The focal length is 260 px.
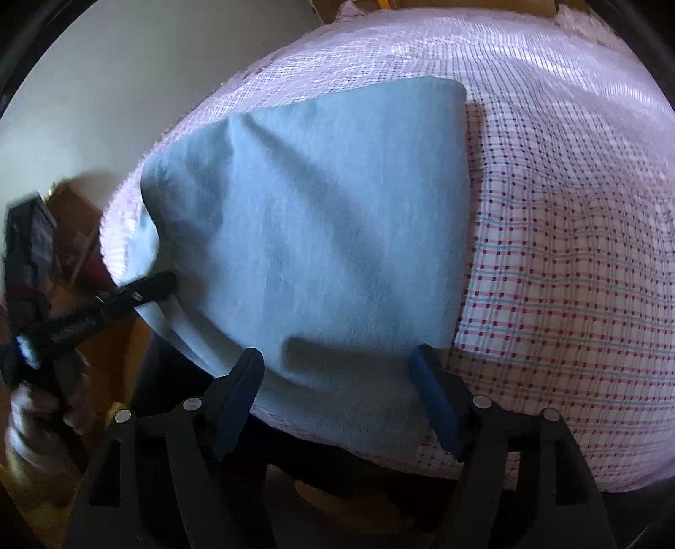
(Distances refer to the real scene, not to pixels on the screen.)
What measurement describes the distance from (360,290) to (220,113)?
1.336 ft

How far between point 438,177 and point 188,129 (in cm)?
49.5

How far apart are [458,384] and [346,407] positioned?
0.053 metres

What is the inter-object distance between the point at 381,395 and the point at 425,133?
0.125 meters

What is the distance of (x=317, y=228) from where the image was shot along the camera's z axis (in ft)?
0.416

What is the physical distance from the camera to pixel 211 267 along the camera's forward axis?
0.159 metres

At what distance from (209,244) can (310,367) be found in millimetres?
112

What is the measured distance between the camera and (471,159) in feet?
0.363

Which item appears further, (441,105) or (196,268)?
(196,268)

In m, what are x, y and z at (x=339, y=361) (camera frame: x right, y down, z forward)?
(0.001, 0.034, 0.113)

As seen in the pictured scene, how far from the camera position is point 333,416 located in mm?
109

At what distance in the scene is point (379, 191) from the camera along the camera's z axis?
118 mm

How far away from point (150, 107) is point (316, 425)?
5.441 feet

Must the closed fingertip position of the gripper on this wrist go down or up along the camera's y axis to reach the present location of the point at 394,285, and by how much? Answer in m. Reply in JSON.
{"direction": "up", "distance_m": 0.036}

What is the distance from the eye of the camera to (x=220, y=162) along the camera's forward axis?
0.164 m

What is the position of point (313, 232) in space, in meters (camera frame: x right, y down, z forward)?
(-0.012, -0.027, 0.127)

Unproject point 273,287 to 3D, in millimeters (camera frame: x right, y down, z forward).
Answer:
(-33, 1, 134)

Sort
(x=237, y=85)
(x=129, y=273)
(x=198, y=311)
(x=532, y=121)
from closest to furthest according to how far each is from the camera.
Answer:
(x=532, y=121)
(x=198, y=311)
(x=129, y=273)
(x=237, y=85)

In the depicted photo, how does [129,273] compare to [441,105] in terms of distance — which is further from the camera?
[129,273]

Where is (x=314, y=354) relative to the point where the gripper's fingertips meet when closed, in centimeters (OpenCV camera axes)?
(-1.2, -0.5, -1.2)

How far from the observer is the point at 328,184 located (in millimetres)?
130

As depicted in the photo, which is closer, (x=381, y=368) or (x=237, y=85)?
(x=381, y=368)

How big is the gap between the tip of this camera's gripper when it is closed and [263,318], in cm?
4.5

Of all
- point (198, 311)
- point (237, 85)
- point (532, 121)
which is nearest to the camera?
point (532, 121)

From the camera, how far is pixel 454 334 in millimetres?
102

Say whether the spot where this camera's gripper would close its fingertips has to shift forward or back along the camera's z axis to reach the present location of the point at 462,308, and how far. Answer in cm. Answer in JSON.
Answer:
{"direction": "back", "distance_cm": 2.8}

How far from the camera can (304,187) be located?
13.5cm
